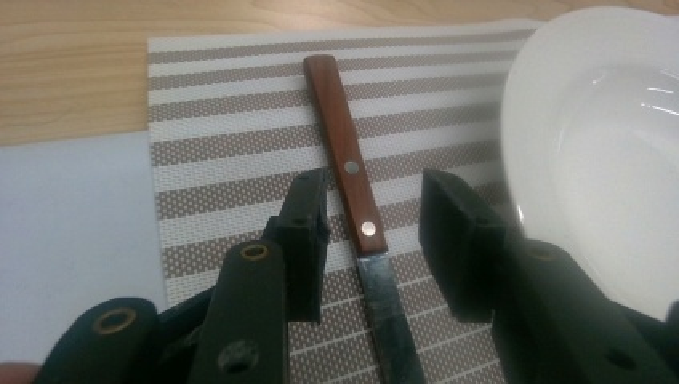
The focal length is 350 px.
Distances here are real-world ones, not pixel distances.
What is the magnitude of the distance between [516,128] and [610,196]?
80mm

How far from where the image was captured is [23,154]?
13.4cm

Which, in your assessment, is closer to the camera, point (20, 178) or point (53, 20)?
point (20, 178)

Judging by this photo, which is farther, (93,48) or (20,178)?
(93,48)

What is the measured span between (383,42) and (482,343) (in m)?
0.168

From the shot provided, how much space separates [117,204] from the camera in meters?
0.133

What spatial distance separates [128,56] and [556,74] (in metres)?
0.216

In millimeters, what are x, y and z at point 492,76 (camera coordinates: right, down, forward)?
(90, -67, 201)

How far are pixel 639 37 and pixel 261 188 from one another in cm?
21.3

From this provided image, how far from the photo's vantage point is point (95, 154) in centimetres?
13.9

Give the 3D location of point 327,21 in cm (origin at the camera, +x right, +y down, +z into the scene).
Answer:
(-0.6, -10.5, 21.4)

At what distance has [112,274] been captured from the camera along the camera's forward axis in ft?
0.406

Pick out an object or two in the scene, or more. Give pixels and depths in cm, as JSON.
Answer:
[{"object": "knife", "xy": [357, 212], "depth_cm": 14.1}]

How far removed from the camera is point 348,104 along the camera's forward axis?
6.32 inches

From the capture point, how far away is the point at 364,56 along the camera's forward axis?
0.637 ft

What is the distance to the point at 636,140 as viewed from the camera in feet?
0.633

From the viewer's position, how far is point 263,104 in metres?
0.163

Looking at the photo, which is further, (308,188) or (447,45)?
(447,45)
